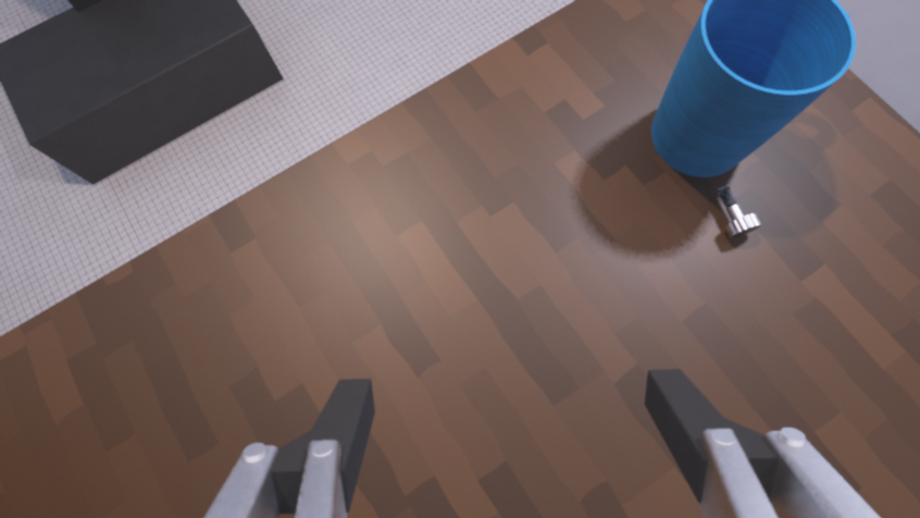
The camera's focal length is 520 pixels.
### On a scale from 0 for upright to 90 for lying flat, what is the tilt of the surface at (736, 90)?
around 1°

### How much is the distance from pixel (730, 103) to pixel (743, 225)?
around 8 centimeters

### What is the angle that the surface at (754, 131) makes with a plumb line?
around 3°

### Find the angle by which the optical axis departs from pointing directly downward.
around 18°

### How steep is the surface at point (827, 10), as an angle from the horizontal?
around 89°

